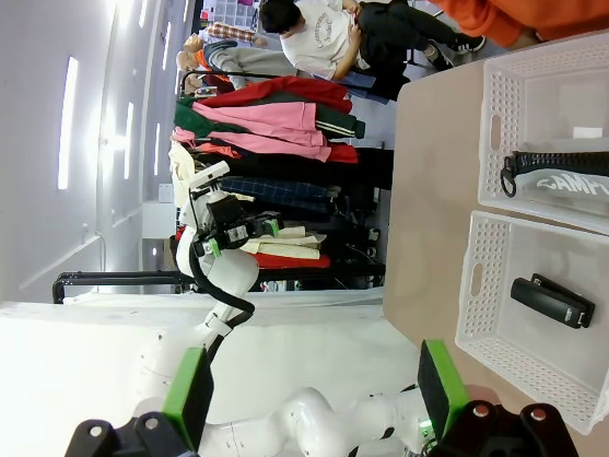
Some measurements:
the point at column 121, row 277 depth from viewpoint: 6.4 feet
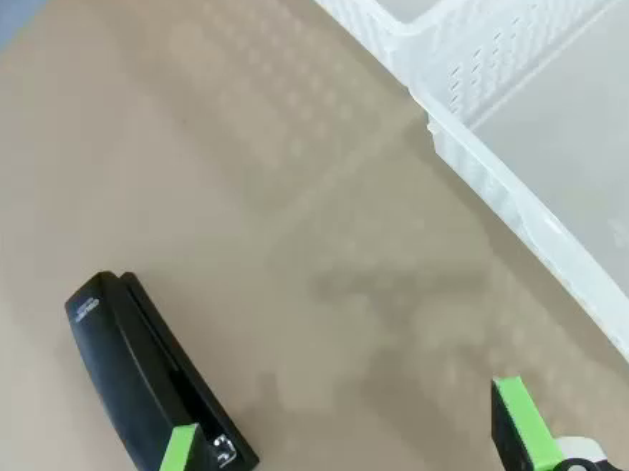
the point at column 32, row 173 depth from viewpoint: 1.0 feet
